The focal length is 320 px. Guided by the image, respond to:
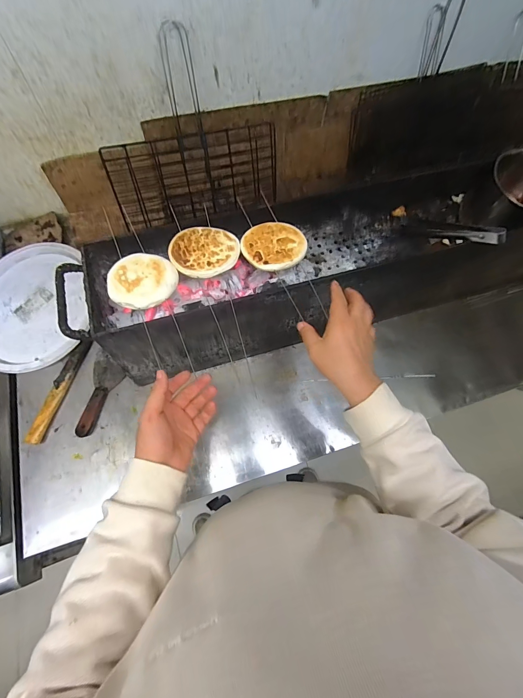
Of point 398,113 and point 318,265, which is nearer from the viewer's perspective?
point 318,265

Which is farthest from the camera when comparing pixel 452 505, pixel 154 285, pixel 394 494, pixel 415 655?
pixel 154 285

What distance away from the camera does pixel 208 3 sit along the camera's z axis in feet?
1.974

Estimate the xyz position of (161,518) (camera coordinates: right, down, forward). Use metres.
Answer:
(-0.116, 0.197, 0.379)

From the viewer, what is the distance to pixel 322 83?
789mm

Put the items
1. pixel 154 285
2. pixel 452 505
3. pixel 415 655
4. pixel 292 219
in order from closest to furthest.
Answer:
1. pixel 415 655
2. pixel 452 505
3. pixel 154 285
4. pixel 292 219

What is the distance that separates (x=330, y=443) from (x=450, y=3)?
100.7 centimetres

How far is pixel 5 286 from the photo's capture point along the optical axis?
78.0cm

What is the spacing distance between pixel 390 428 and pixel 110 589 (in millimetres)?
349

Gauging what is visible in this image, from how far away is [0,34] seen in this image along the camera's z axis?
0.545 m

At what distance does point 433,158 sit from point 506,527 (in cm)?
104.9

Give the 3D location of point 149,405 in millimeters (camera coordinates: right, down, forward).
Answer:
(-141, 71, 411)

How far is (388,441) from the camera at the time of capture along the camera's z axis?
39.2cm

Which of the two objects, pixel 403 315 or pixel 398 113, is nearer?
pixel 403 315

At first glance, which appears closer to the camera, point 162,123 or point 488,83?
point 162,123

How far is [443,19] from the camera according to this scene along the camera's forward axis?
0.741 m

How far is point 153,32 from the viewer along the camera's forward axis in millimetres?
605

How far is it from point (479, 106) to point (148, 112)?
0.909 meters

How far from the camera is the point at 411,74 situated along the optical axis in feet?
2.666

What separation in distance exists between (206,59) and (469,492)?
2.927 feet

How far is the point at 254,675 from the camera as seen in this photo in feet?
0.642

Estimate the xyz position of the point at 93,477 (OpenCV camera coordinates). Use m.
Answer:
(-0.334, 0.255, 0.646)

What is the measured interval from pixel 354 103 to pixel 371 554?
1002mm
